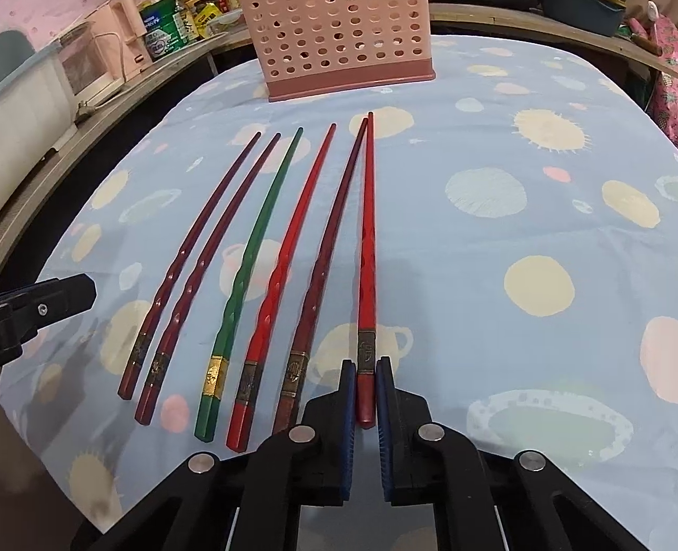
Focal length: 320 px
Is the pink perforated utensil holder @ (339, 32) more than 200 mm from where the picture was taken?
Yes
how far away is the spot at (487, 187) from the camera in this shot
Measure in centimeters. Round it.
18 cm
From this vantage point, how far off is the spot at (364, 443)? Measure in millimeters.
111 mm
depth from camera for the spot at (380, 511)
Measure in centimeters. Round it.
9 cm
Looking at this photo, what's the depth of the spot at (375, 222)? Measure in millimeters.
177 mm
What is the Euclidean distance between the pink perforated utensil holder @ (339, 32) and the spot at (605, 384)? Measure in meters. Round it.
0.35 m
